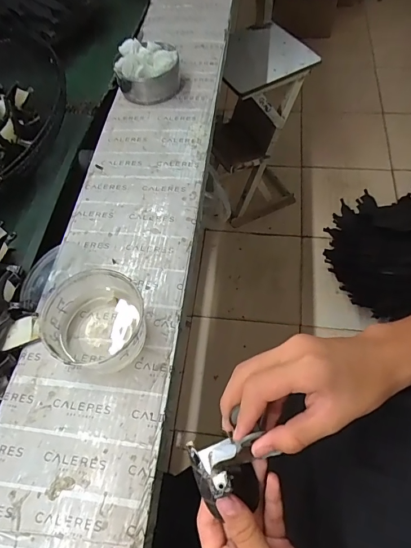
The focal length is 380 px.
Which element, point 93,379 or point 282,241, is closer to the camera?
point 93,379

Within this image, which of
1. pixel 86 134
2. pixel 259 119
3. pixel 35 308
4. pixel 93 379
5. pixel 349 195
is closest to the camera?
pixel 93 379

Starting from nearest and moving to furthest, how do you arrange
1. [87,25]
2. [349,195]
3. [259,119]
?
[87,25] → [259,119] → [349,195]

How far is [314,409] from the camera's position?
0.28 meters

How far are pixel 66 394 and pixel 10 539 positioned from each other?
0.476 feet

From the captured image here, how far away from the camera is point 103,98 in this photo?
2.652ft

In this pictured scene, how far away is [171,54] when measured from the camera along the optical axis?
67.4cm

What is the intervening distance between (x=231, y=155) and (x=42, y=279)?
1048mm

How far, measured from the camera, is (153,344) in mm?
473

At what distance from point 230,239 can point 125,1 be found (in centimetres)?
91.6

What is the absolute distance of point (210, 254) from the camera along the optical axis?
5.093ft

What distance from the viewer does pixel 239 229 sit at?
1.64 metres

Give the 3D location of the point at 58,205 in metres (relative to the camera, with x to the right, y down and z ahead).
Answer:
(-0.254, -0.119, 0.653)

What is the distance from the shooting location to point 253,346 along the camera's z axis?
53.46 inches

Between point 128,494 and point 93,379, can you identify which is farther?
point 93,379

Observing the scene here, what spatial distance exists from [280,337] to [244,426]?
3.706ft

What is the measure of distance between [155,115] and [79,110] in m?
0.18

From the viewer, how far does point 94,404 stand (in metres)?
0.44

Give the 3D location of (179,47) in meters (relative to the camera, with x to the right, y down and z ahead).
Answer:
(-0.059, -0.500, 0.836)

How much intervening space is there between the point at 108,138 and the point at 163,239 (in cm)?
26.0

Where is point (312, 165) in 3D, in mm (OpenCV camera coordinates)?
(517, -523, 1823)

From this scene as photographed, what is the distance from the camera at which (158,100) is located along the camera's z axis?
0.72 m

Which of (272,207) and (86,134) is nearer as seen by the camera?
(86,134)
